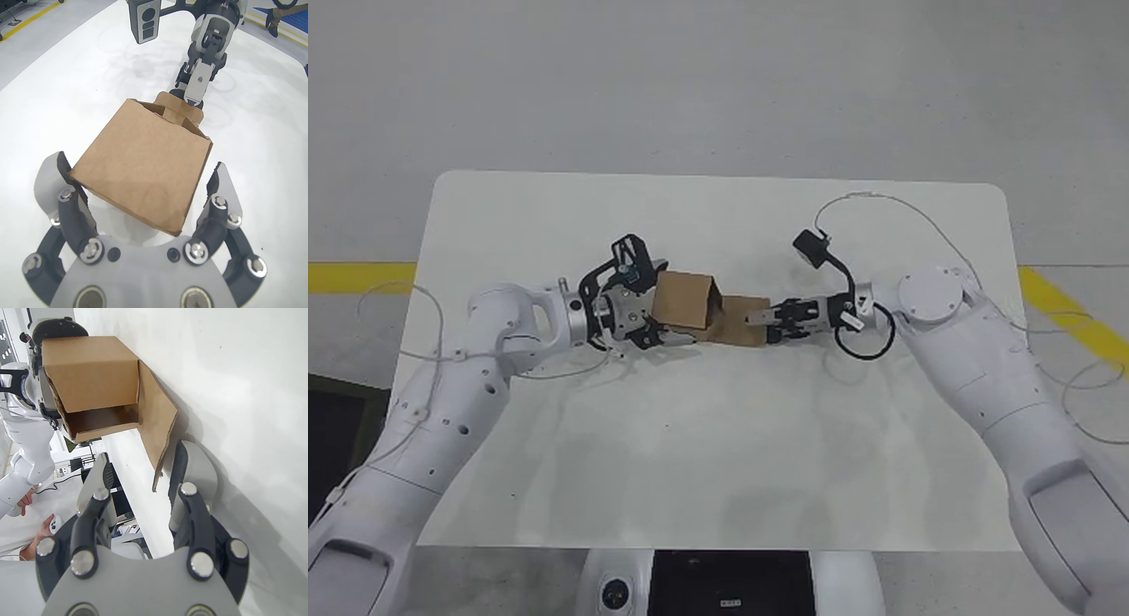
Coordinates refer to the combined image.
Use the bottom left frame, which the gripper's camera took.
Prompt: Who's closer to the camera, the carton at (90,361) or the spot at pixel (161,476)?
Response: The carton at (90,361).

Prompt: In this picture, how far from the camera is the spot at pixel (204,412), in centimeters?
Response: 8.2 centimetres.

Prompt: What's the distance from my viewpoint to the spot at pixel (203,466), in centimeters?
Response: 8.7 centimetres.

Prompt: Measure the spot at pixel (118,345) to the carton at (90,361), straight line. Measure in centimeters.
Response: 5.0 centimetres.

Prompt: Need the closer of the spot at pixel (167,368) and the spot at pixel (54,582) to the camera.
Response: The spot at pixel (54,582).

